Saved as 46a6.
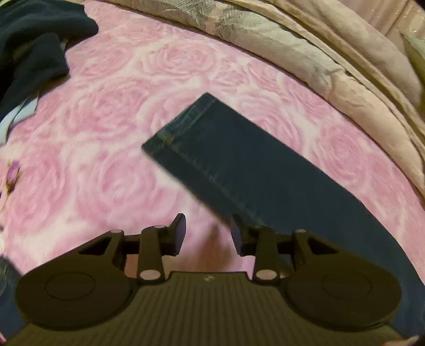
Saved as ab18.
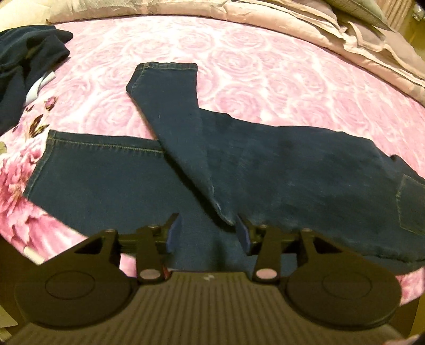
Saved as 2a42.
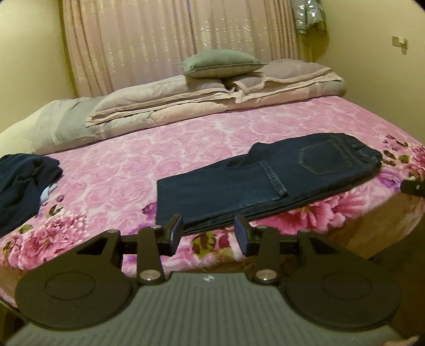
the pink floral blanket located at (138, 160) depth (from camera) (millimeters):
669
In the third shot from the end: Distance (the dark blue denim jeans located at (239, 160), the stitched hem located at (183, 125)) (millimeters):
83
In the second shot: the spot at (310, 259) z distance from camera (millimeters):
65
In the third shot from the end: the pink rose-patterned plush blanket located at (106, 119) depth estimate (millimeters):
235
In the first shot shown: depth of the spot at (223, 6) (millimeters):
289
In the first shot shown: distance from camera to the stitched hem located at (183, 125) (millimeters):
248
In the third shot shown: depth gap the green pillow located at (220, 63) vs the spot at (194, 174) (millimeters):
383
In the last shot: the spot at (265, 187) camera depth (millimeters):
419
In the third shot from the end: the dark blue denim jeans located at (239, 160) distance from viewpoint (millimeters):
241
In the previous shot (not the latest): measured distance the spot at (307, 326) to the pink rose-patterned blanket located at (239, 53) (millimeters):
497
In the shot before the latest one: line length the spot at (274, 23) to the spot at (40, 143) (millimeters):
686
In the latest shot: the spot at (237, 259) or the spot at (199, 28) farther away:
spot at (199, 28)
